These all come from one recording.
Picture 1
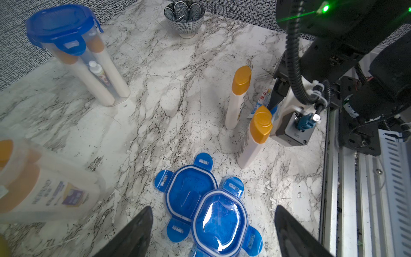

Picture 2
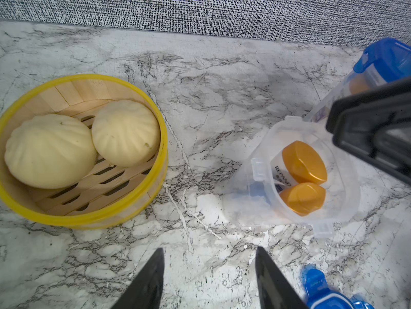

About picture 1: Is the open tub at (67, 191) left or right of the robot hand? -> left
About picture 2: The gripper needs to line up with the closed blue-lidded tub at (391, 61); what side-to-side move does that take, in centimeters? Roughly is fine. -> right: 20
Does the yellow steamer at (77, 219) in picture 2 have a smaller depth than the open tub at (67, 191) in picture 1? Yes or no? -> Yes.
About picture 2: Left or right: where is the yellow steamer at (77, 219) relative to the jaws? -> left
